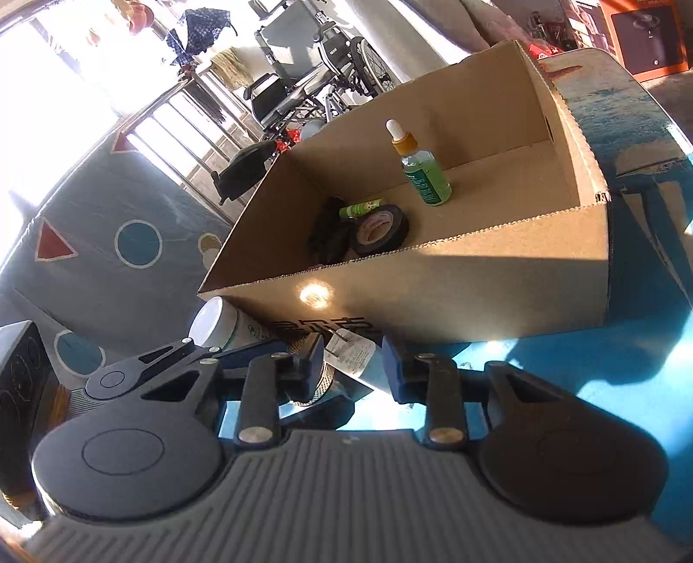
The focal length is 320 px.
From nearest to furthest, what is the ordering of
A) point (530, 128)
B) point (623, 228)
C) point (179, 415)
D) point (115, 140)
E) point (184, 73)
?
point (179, 415), point (623, 228), point (530, 128), point (115, 140), point (184, 73)

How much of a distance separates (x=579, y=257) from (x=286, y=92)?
6.154 ft

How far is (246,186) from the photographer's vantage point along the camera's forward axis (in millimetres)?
1200

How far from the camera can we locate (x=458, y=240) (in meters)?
0.127

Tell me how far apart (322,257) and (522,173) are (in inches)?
9.34

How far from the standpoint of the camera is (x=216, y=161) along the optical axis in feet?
5.493

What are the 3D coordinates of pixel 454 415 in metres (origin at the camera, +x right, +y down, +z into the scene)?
(0.022, 0.033, 0.063)

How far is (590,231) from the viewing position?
10.2 centimetres

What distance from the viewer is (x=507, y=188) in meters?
0.275

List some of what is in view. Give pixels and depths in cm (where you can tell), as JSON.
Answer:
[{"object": "white charger plug", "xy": [351, 355], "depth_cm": 21.3}, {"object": "black tape roll", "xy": [379, 228]}, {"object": "upright green dropper bottle", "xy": [422, 171], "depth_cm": 29.2}, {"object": "green tube", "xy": [362, 207], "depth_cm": 38.3}, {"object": "white jar", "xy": [217, 323], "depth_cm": 23.2}, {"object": "open cardboard box", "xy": [477, 277], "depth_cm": 14.6}]

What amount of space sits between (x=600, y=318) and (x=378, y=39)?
1289 millimetres

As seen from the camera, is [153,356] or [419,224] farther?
[419,224]

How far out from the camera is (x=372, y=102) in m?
0.307

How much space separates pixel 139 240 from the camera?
46.51 inches

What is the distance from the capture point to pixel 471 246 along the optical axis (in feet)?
0.421

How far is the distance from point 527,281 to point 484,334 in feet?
0.231

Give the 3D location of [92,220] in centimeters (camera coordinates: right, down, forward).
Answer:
(-106.5, -17.8, 102.1)

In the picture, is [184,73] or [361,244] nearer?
[361,244]
